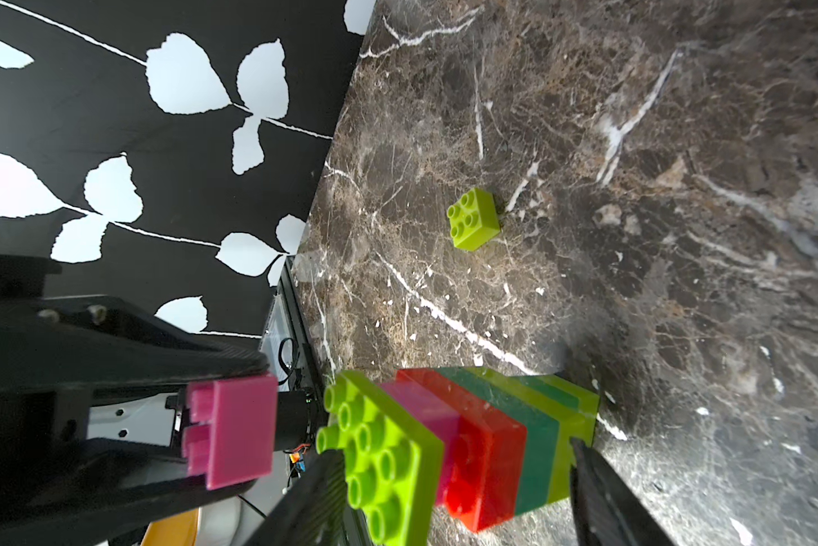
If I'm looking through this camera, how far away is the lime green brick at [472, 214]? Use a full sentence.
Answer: The lime green brick at [472, 214] sits 27 centimeters from the camera.
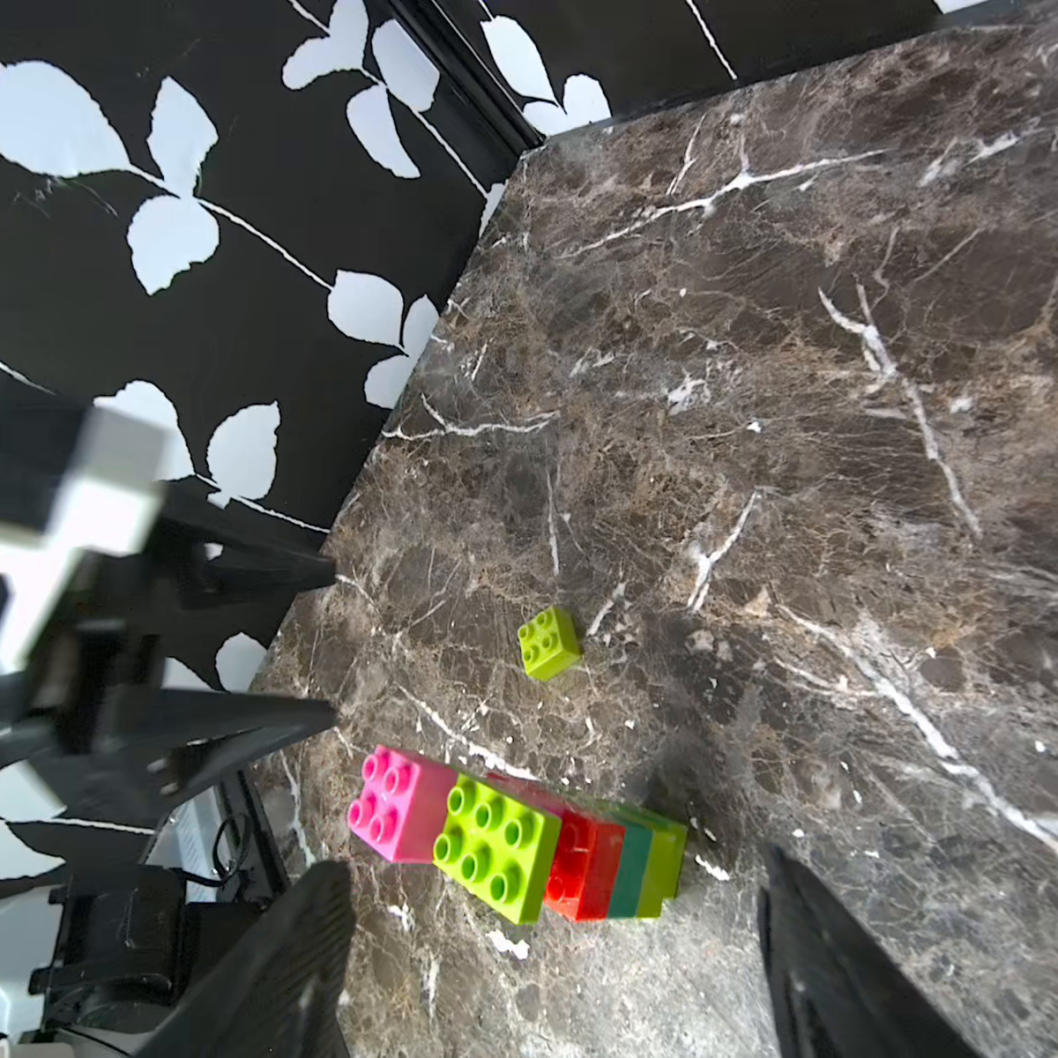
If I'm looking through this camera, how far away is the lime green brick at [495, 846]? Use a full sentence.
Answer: The lime green brick at [495, 846] sits 21 centimeters from the camera.
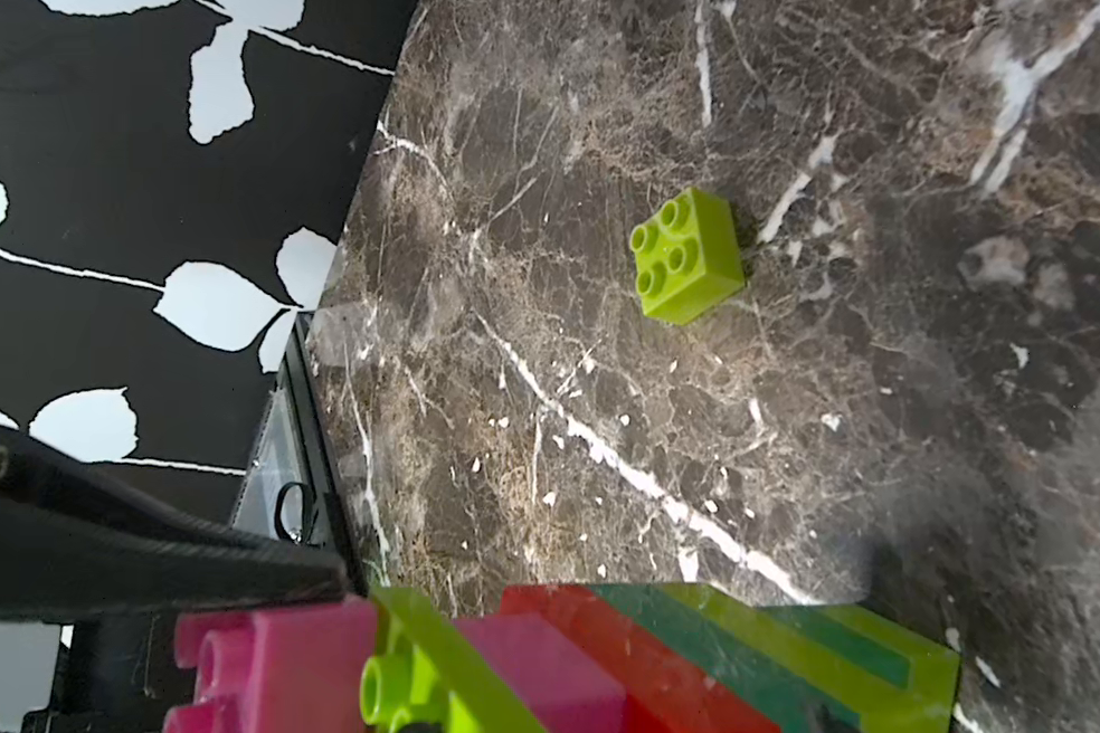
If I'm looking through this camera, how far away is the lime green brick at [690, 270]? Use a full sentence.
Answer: The lime green brick at [690, 270] sits 24 centimeters from the camera.
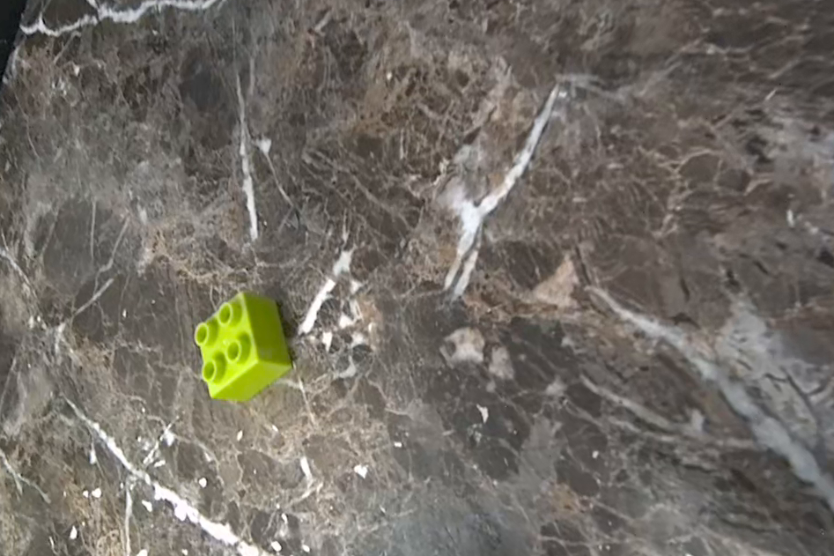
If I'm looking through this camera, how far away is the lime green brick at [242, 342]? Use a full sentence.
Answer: The lime green brick at [242, 342] sits 24 centimeters from the camera.
